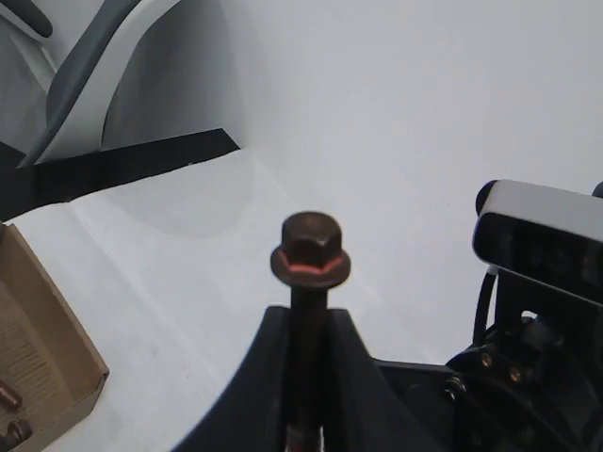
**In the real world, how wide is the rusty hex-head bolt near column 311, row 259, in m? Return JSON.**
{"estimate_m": 0.015}

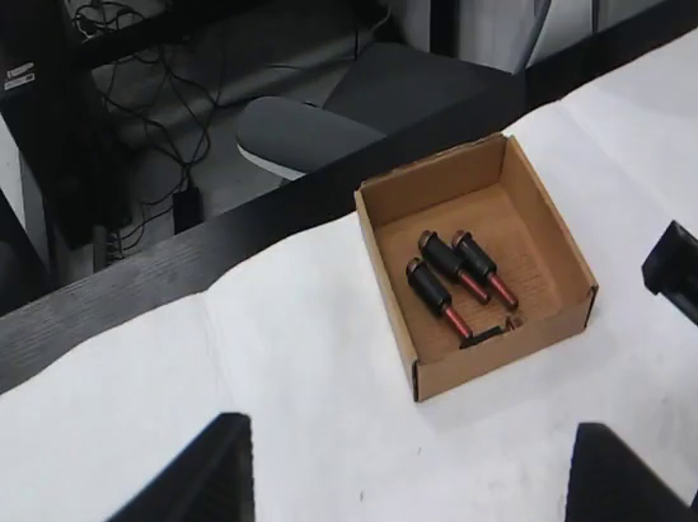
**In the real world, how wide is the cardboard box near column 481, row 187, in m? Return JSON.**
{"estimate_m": 0.141}

